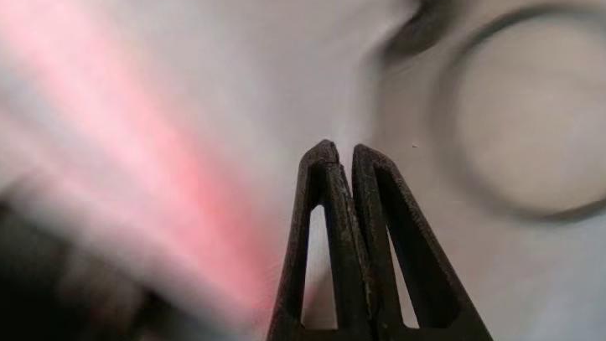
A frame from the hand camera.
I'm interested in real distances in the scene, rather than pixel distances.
Kindly provide the distance between pixel (464, 57) and pixel (433, 170). -> 144 millimetres.
Compute the depth of pixel (464, 57) in camera coordinates. -> 662 millimetres.
Checking: how far is pixel (587, 238) from my camera right now? -> 624 millimetres.
what depth is pixel (556, 225) at -> 634 millimetres.
Could you estimate how far pixel (512, 108) is from the camera? -> 647 millimetres.
What is the distance between pixel (451, 178) and pixel (515, 23), measured point to point? -> 201 millimetres.
Given 400 millimetres, is pixel (515, 23) nearer the camera than that? -> No.
How far away does pixel (451, 178) sit from the point where this was shot? -> 670 millimetres.
